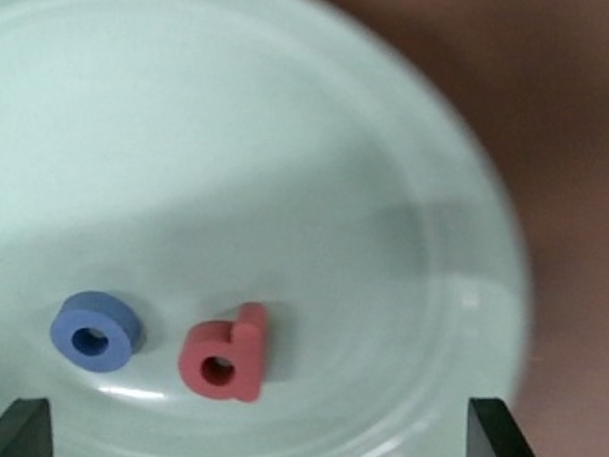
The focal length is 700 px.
gripper to the pale green plate at (24,122) move?? left right up down fwd back
(in cm) Digits only. Positive means right and up and forward.
-6.2, +6.7, +2.2

